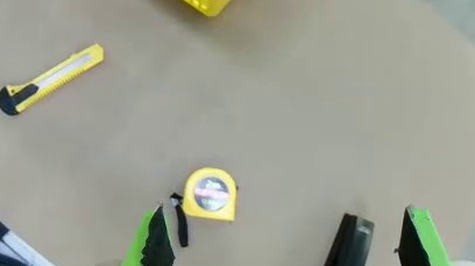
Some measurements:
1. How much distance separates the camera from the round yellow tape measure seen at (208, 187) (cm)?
approximately 45.8 cm
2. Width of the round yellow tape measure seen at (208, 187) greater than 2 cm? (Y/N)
Y
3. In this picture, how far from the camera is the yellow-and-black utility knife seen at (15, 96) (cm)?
approximately 42.5 cm
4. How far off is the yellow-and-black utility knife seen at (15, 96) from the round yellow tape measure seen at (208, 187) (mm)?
approximately 252 mm
